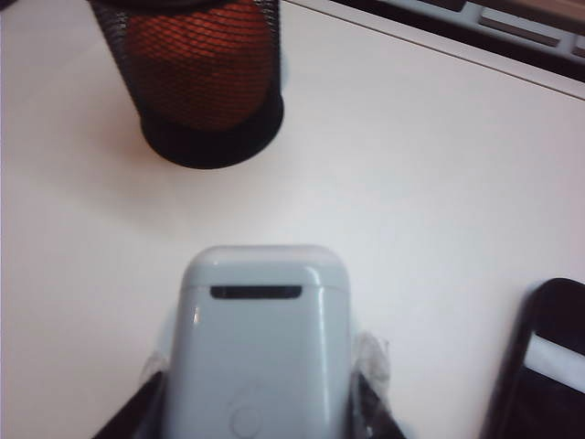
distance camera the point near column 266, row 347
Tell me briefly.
It's roughly 0.089 m from the lens.
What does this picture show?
It shows a white surface with a black mesh cup holding something orange-red, a pale rounded device with a dark slot in the foreground, and a black object at the right edge.
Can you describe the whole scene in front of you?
I'm looking at a plain white surface that fills most of the view. A black mesh container with something reddish-orange inside stands near the top left, and a dark item with a white strip lies at the lower right. A smooth, pale rounded device with a dark slot is in the foreground at the bottom, and part of a dark and grey item shows in the top right corner.
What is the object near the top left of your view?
It is a black mesh cup with something orange-red inside.
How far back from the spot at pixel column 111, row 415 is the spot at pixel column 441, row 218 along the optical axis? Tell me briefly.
I'd say 0.046 m.
